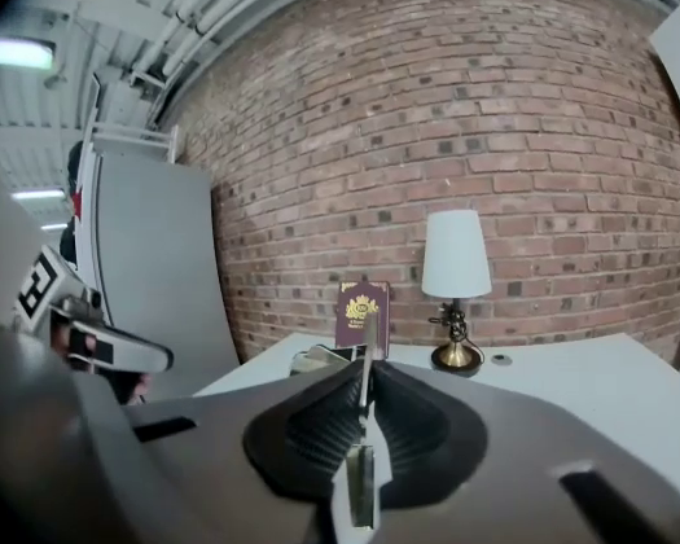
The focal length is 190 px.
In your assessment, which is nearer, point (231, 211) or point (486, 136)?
point (486, 136)

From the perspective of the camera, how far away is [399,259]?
555 millimetres

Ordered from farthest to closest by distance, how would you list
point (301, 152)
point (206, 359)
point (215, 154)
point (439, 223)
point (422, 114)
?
point (215, 154)
point (206, 359)
point (301, 152)
point (422, 114)
point (439, 223)

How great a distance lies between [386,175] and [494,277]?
1.409 feet

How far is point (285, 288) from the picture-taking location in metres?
0.785

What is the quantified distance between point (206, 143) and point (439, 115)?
1222 millimetres

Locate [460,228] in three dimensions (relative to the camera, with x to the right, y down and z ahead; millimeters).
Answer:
(237, -86, 335)

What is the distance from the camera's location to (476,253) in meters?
0.328

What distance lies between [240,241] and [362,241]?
599 millimetres

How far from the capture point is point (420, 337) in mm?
564

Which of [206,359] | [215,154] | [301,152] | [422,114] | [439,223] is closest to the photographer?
[439,223]

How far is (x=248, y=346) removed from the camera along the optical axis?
0.995 metres

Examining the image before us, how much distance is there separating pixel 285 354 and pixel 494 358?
637 millimetres

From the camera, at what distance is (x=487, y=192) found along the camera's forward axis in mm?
404

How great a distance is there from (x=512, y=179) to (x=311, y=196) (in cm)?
62.4

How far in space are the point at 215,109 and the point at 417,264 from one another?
54.79 inches

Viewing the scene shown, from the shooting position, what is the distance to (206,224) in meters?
0.825

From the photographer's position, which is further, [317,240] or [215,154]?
[215,154]

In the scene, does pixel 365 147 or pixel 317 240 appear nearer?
pixel 365 147

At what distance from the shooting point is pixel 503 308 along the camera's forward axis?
433 millimetres

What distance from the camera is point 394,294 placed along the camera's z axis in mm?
581

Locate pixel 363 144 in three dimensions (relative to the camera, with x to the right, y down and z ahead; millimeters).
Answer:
(63, -399, 539)

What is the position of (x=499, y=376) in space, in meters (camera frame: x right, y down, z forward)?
(0.362, 0.253, 0.335)
